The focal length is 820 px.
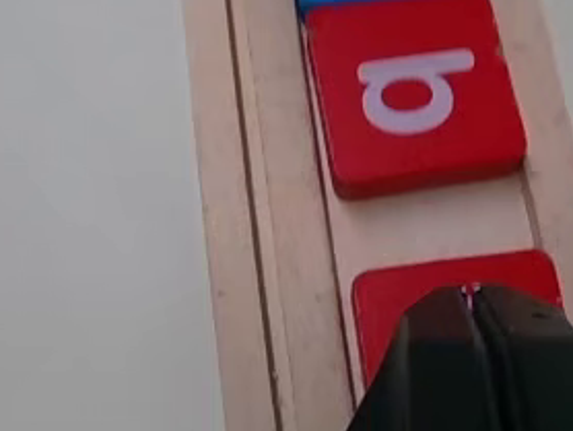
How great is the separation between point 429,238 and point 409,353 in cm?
4.8

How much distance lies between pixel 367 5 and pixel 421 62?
1.2 cm

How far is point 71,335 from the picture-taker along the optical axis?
0.142 metres

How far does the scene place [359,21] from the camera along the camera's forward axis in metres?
0.120

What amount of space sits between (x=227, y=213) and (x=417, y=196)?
28 millimetres

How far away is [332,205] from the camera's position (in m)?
0.119

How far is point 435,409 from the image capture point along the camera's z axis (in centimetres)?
6.6

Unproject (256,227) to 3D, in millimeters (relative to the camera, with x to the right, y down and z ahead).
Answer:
(-4, 2, 120)

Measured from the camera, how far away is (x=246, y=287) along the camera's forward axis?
0.117m

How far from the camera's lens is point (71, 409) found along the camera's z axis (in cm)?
13.8

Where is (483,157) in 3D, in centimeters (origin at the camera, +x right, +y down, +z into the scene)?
(2.8, -0.8, 11.4)

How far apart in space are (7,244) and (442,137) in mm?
79

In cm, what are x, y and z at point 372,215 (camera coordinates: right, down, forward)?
(1.3, 0.0, 11.8)

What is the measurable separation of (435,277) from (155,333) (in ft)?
0.186

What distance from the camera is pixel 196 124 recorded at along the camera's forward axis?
0.126 meters

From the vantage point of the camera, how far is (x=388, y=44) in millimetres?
119

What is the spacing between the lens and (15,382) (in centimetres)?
14.0

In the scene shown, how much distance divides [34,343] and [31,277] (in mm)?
11
